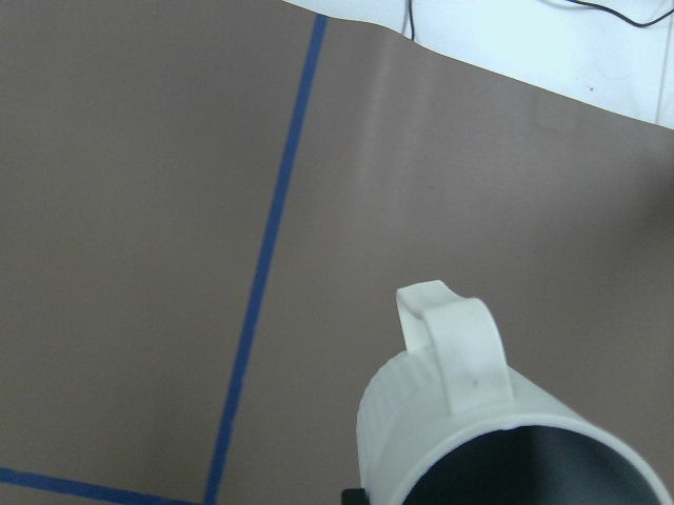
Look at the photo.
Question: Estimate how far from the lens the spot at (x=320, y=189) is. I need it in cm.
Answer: 39.2

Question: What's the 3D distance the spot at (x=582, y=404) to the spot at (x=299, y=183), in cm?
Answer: 29.2

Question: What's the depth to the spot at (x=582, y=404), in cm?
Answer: 39.9

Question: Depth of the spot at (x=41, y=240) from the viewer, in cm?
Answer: 36.7

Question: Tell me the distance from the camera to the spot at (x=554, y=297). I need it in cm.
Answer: 40.5

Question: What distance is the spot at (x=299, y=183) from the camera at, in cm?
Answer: 39.1

